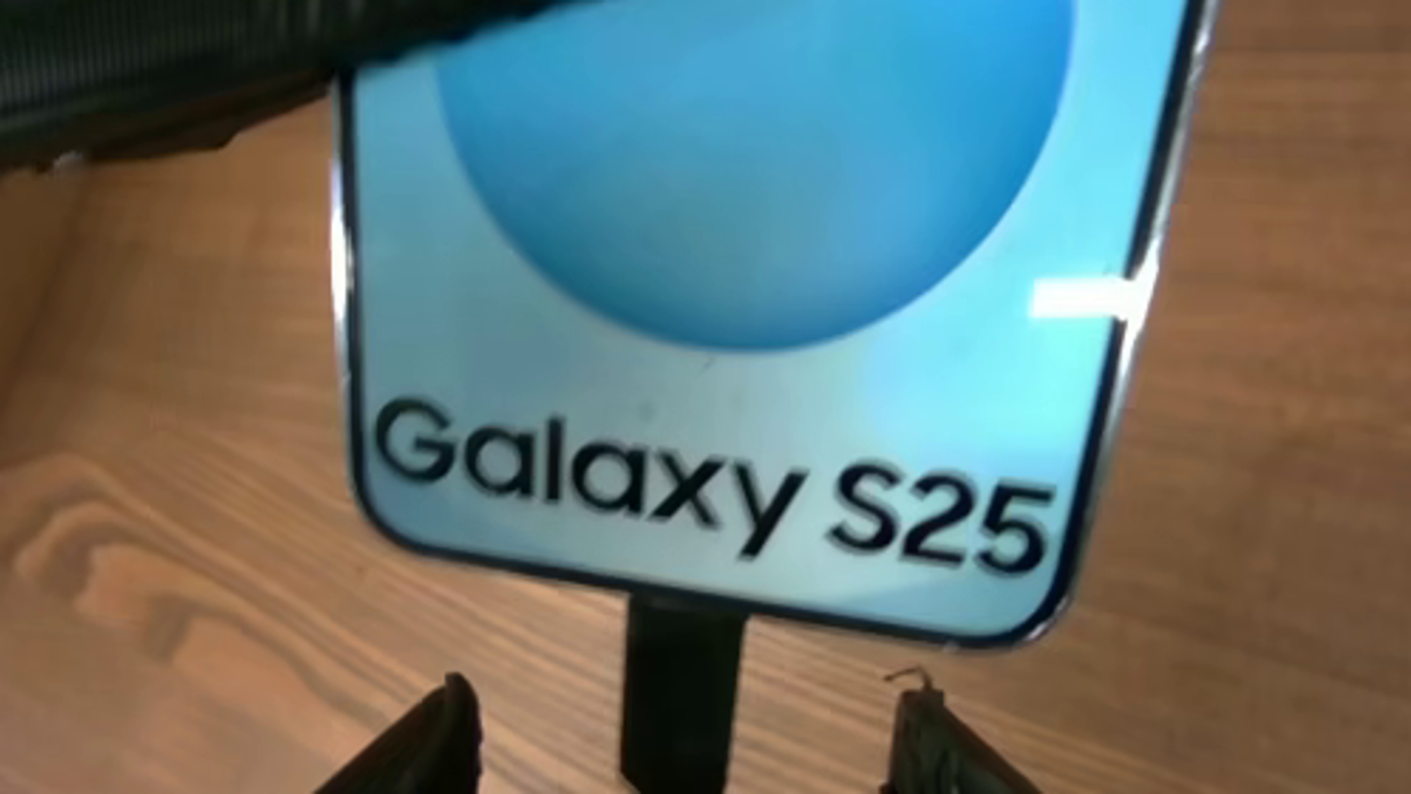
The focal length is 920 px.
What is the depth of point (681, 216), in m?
0.079
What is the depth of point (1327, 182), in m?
0.347
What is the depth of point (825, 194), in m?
0.076
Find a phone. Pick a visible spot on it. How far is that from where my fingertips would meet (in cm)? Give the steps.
Where the fingertips would meet: pixel (683, 732), depth ~ 9.5 cm
Phone: pixel (755, 208), depth ~ 7.8 cm
Ahead = object depth - fingertip depth = 7.8 - 9.5 = -1.7 cm
Right of the fingertips ~ 0.6 cm
Down from the fingertips ~ -5.1 cm
Total distance = sqrt(ahead**2 + right**2 + down**2) = sqrt((-1.7)**2 + 0.6**2 + (-5.1)**2) = 5.4 cm
